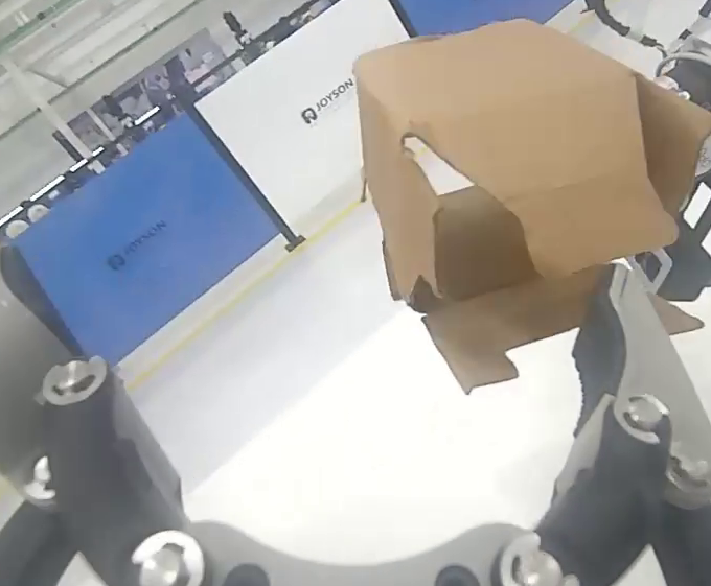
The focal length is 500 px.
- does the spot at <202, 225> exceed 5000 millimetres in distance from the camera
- no
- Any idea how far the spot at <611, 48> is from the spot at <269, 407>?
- Estimated: 279.4 centimetres.
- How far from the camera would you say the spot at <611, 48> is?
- Maybe 282.1 centimetres.
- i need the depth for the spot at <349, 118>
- The camera is 332.6 centimetres from the spot at <349, 118>.
